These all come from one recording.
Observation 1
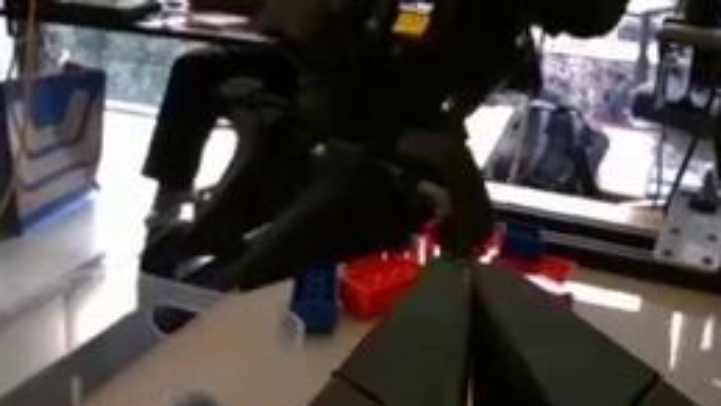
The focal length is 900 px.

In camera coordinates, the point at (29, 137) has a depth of 2.86 m.
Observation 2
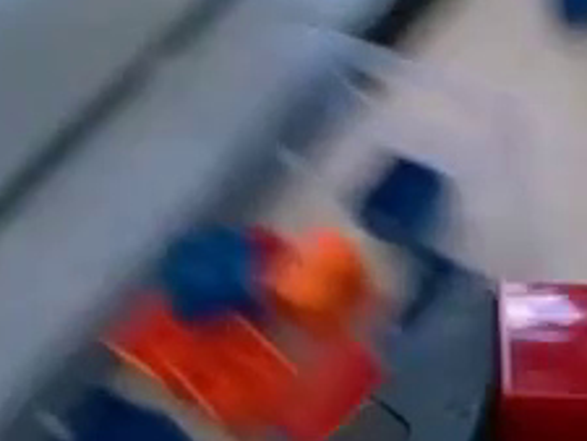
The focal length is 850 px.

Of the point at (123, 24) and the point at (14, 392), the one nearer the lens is the point at (14, 392).
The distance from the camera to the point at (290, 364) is 0.32 m.
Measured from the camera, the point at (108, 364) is 0.36 m away.
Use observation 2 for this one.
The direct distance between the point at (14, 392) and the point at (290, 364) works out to 0.10 m.
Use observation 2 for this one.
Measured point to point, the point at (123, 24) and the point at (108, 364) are 1.88 m apart.
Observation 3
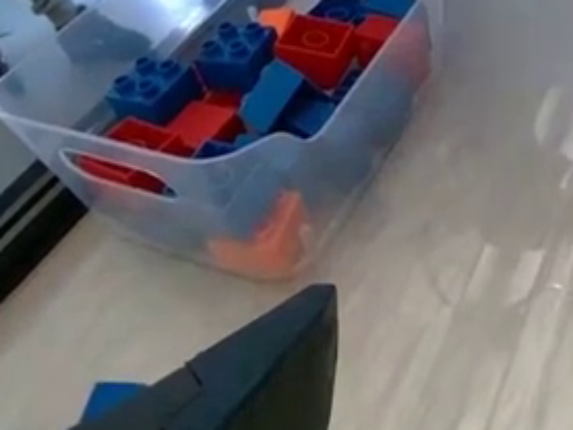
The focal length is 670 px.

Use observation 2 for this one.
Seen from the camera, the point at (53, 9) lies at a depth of 2.26 m.
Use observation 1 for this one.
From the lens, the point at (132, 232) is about 2.98 m away.
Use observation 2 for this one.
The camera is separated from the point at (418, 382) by 0.08 m.
